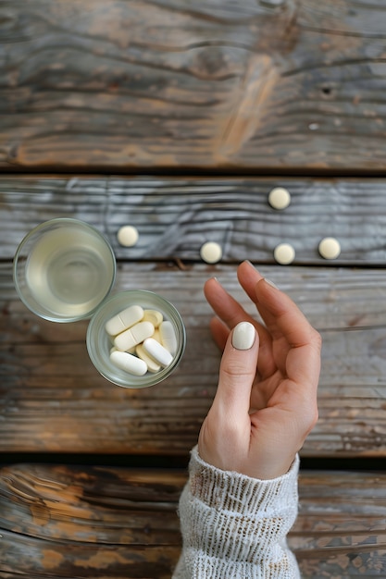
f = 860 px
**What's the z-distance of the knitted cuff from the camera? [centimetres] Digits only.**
61.8

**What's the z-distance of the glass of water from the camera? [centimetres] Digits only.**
70.1

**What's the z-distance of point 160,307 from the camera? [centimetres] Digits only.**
67.8

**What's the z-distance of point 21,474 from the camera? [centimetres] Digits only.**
71.9

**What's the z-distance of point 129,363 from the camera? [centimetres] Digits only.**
65.8

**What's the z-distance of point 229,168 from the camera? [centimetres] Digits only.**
71.9

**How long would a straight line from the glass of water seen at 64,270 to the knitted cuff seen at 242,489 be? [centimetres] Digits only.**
22.9

